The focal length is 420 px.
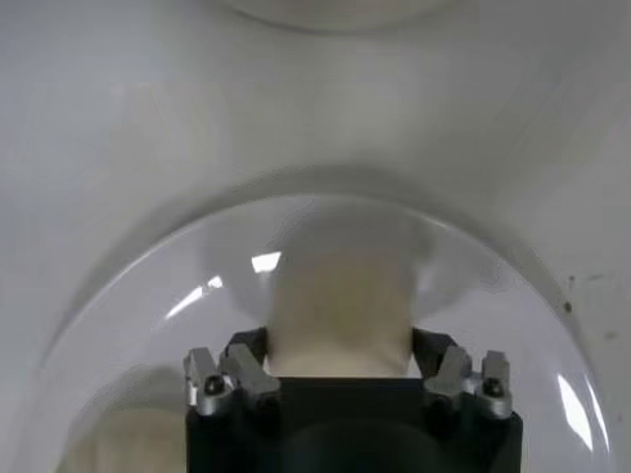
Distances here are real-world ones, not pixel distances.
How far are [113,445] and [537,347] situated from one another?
0.24 meters

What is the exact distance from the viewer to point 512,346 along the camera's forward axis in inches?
9.51

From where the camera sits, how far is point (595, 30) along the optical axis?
26.8 centimetres

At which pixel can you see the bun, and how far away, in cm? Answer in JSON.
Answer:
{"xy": [341, 302], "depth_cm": 23.1}

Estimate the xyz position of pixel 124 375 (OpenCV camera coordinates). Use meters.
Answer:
(-0.104, 0.076, 0.228)

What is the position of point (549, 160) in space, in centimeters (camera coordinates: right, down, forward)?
(14.5, -4.8, 25.9)

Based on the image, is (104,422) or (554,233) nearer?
(104,422)

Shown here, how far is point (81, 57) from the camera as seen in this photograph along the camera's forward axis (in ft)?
0.83

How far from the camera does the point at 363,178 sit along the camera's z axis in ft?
0.83

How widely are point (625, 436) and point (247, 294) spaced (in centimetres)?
24.0

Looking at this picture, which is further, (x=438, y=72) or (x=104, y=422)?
(x=438, y=72)

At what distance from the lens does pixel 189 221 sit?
0.809 feet

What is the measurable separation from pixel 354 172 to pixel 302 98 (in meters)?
0.06

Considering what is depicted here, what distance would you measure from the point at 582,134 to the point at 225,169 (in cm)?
22.3

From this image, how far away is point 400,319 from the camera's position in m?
0.24

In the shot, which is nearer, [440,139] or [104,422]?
[104,422]

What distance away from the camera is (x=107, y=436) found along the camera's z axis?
22.5 cm

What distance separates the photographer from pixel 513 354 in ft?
0.79
